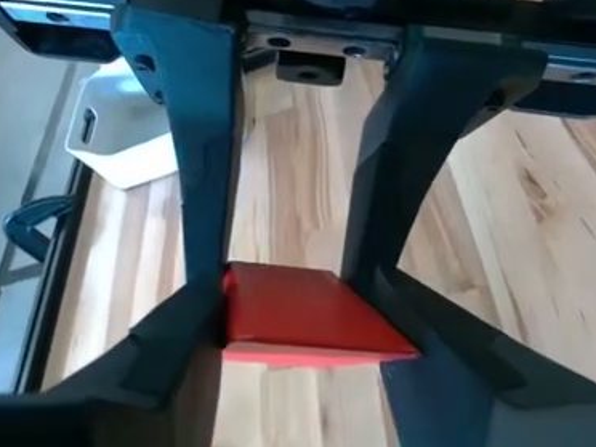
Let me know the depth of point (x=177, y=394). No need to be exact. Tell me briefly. Somewhere near 60 millimetres.
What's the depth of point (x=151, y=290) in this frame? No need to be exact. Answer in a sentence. Point (x=151, y=290) sits about 498 millimetres away.
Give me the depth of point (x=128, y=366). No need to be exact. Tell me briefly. Roughly 64 millimetres.
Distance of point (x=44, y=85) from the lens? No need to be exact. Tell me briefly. Roughly 3043 millimetres.
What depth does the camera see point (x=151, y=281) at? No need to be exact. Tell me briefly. About 506 millimetres from the camera.
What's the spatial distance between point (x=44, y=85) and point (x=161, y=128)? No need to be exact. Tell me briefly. Roughly 2896 millimetres.
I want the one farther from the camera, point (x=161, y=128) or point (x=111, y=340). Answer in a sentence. The farther one is point (x=161, y=128).
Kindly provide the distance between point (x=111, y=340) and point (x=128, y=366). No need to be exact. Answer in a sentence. They're about 458 millimetres apart.
